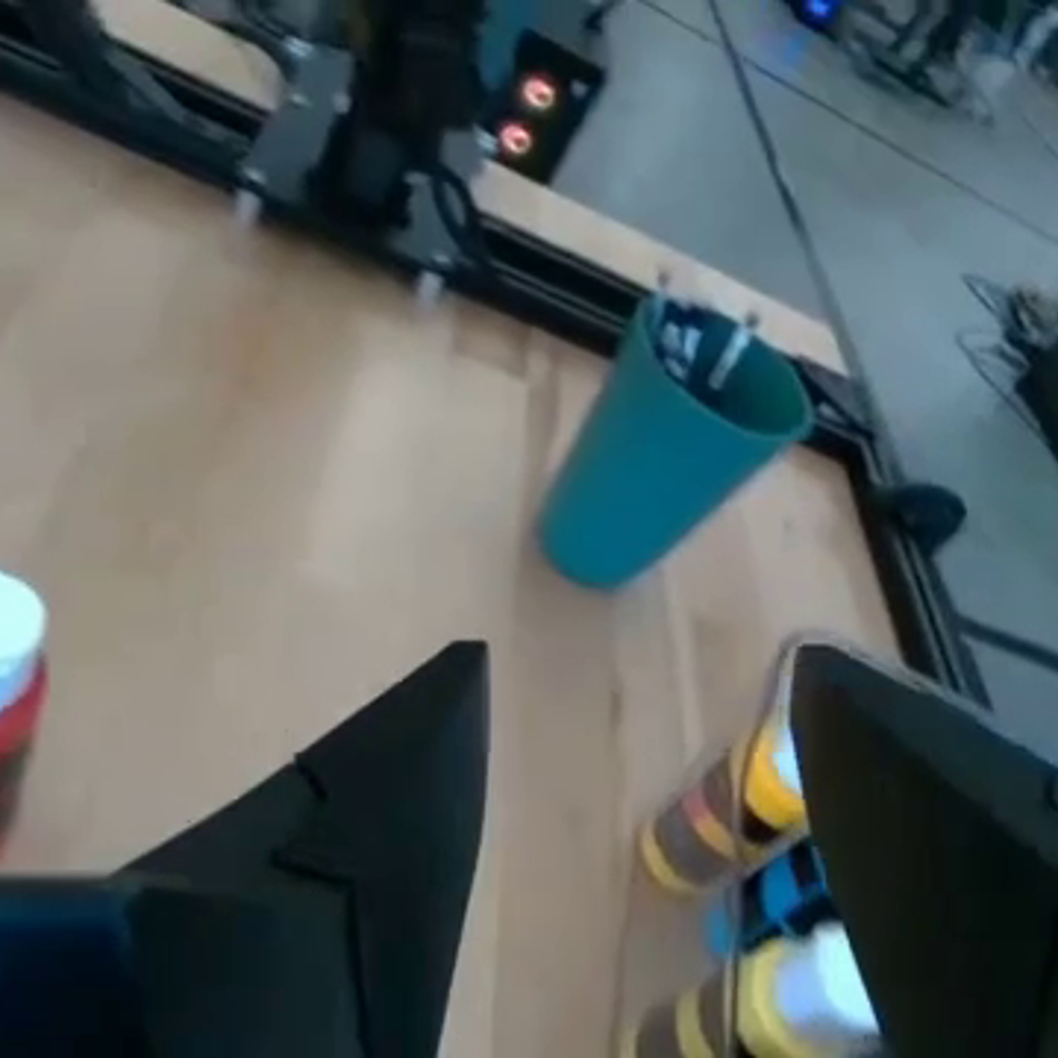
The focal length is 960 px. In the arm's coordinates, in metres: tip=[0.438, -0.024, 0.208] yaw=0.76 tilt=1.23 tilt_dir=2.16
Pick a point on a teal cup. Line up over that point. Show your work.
Teal cup: pixel (662, 442)
Spot straight below the gripper: below the image
Error right in the image ≈ 0.092 m
Error up in the image ≈ 0.238 m
Image right, in the arm's axes = (cos(yaw), sin(yaw)) = (cos(0.76), sin(0.76)) = (0.725, 0.689)
Image up, in the arm's axes = (-sin(yaw), cos(yaw)) = (-0.689, 0.725)
Move = error right × image right + error up × image up = 0.092 × (0.725, 0.689) + 0.238 × (-0.689, 0.725) = (-0.097, 0.236) m
Goal = tip + move = (0.438, -0.024) + (-0.097, 0.236) = (0.341, 0.212) m
Distance to move = √((-0.097)² + 0.236²) = 0.255 m
Already lined up (within 0.02 m)? 0.255 ≥ 0.02, so no
